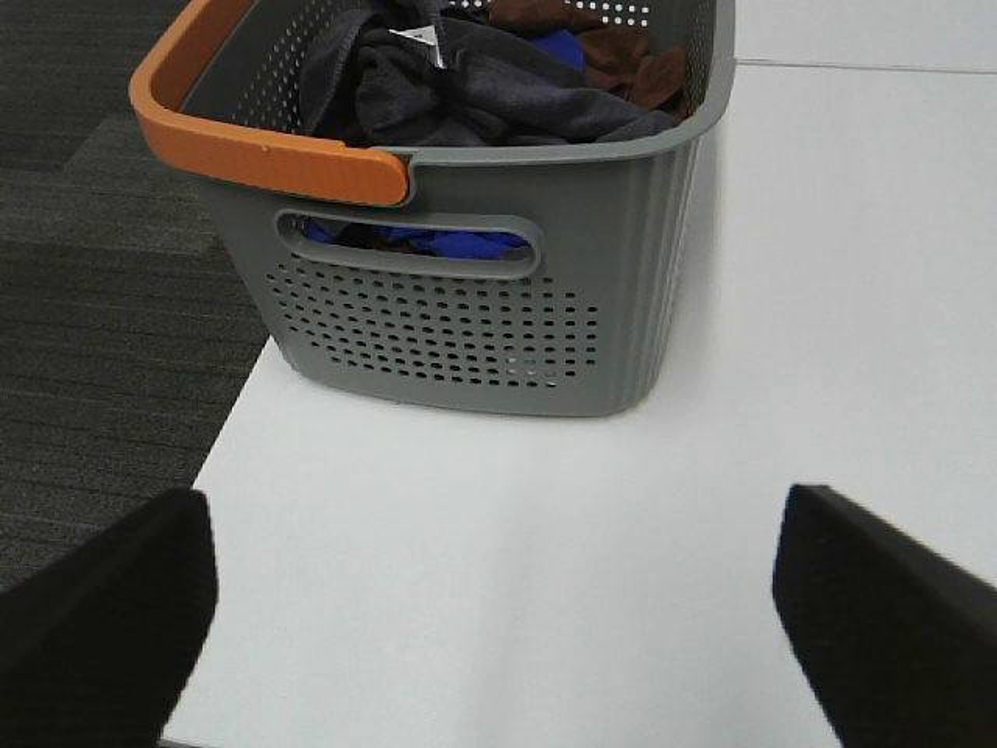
- Up-down offset from the TCP line to the orange handle located at (257,148), per the wrist camera? Round it.
- up 0.03 m
- What lateral and vertical jog brings the TCP onto the line toward the small white tag located at (418,35)? Round it.
- left 0.04 m, then up 0.08 m
- Along the gripper's forward direction, how far do the fingertips have left to the orange handle located at (257,148)? Round it.
- 0.21 m
- Must the end effector translate rightward to align with the orange handle located at (257,148)? (Y/N)
- N
- Say how far the tool tip is from the basket located at (469,320). Round it.
- 0.26 m
